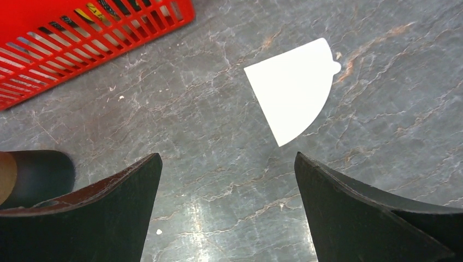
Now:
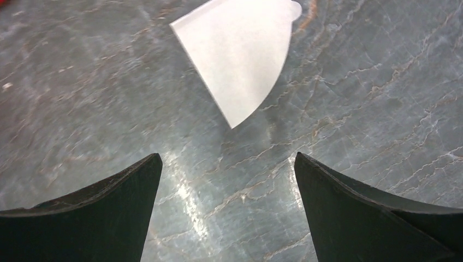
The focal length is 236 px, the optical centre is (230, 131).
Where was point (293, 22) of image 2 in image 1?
[334, 75]
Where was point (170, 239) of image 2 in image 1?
[212, 235]
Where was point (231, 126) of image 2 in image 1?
[279, 145]
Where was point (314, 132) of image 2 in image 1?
[347, 158]
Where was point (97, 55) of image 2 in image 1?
[187, 84]
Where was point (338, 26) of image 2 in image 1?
[369, 81]
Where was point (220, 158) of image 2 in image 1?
[266, 169]
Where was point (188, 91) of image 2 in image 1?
[249, 115]
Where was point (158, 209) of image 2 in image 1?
[207, 205]
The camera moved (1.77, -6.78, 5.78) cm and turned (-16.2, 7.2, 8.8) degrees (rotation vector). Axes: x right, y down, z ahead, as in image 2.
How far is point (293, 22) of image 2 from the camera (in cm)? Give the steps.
Match in image 1: (334, 75)
Lens distortion: small
Corrected for the turn = (334, 75) rotated by (16.2, -7.2, -8.8) degrees = (295, -13)
Shift in y = -13 − 22 = -35 px
Pixels from centre = -13 − 131 = -144 px
Depth = (focal length × move down − pixels from centre × move ahead) ÷ shift = (236 × (-6.78) − (-144) × 5.78) ÷ (-35) = (-1600.08 − (-832.32)) ÷ (-35) = -767.76 ÷ (-35) = 21.9 cm
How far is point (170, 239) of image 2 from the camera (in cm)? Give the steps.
Match in image 1: (212, 235)
Lens distortion: small
Corrected for the turn = (212, 235) rotated by (16.2, -7.2, -8.8) degrees = (195, 167)
Shift in y = 167 − 239 = -72 px
Pixels from centre = 167 − 131 = 36 px
Depth = (focal length × move down − pixels from centre × move ahead) ÷ shift = (236 × (-6.78) − 36 × 5.78) ÷ (-72) = (-1600.08 − 208.08) ÷ (-72) = -1808.16 ÷ (-72) = 25.1 cm
